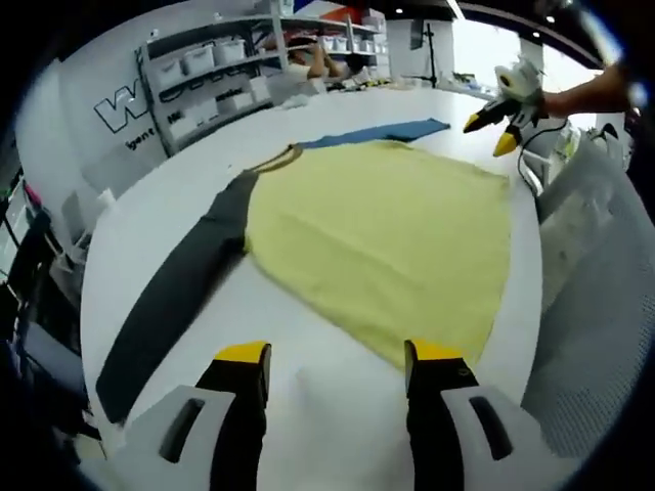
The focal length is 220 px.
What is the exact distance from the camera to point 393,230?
9.01 inches

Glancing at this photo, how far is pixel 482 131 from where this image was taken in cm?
48.7

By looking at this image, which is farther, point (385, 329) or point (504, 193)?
point (504, 193)

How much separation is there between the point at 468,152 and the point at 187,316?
1.796 ft

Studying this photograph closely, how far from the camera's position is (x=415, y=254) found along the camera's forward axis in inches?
7.97

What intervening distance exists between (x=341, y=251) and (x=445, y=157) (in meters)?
0.30

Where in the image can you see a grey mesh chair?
(604, 338)

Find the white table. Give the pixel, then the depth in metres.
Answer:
[164,194], 0.417 metres

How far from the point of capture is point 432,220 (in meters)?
0.23

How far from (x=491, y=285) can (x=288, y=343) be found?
0.630ft

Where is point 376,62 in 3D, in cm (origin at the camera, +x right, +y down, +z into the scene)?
(90.2, -369.6, 320.8)

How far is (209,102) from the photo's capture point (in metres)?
1.67

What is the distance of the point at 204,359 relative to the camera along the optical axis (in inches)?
5.84

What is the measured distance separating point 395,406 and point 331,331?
0.08 m

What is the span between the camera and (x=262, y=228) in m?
0.25

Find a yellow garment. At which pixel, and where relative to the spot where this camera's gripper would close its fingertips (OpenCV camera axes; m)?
[379,240], offset (0.051, -0.054, 0.096)

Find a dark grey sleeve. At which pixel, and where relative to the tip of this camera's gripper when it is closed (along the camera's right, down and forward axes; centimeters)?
(174, 298), offset (-17.5, 1.0, 6.9)

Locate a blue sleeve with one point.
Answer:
(379,133)

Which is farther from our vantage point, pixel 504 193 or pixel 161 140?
pixel 161 140

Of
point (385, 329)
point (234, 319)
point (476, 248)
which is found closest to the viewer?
point (385, 329)

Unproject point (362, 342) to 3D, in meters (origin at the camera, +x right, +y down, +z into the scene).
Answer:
(0.023, 0.074, 0.152)

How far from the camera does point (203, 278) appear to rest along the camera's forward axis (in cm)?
20.6
